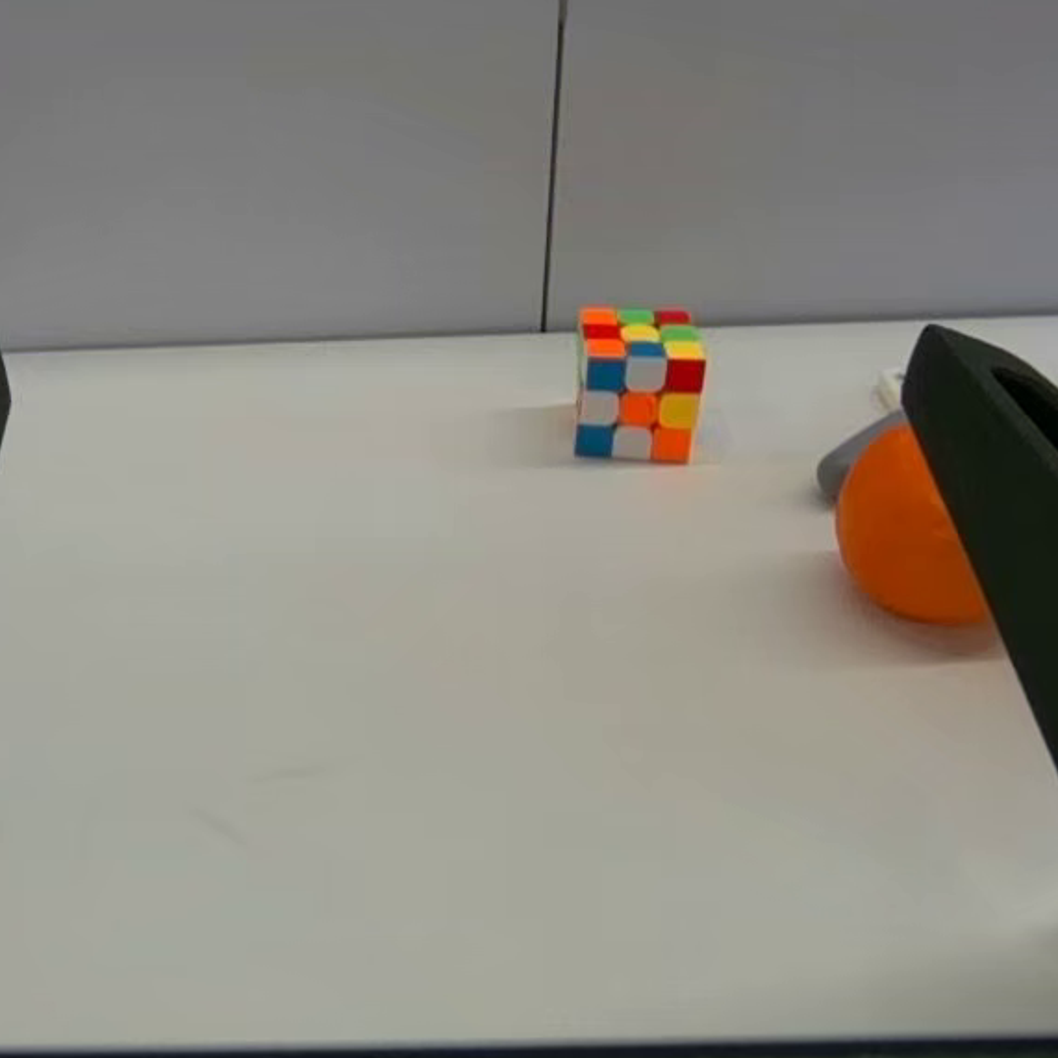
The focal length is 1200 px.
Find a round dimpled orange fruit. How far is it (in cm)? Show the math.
Location: (905, 554)
Endpoints: (861, 455), (931, 622)
Apparent size = √((931 - 861)² + (622 - 455)²) = 181 px
Real size ≈ 6.8 cm
Distance = focal length × real size / apparent size = 1200 × 6.8 / 181 = 45.1 cm
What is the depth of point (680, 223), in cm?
68.2
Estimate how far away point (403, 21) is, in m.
0.614
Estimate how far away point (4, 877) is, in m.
0.370
